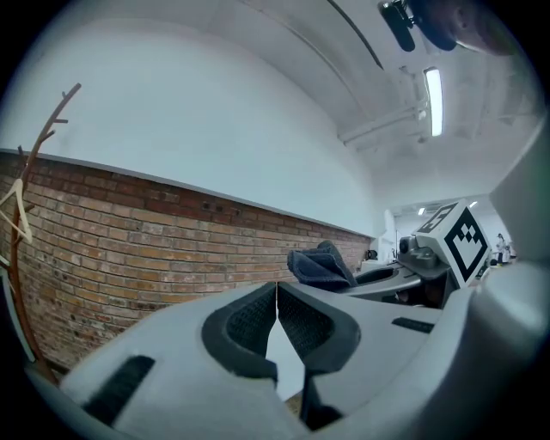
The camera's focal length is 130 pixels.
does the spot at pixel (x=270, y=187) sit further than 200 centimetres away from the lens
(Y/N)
N.
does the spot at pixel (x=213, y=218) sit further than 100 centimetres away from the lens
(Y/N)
N.
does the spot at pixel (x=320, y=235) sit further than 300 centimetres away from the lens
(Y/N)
N.
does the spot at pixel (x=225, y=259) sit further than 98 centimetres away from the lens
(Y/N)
N.
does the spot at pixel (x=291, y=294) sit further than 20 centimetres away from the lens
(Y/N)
N.
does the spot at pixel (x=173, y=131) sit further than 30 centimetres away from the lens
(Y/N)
Y.
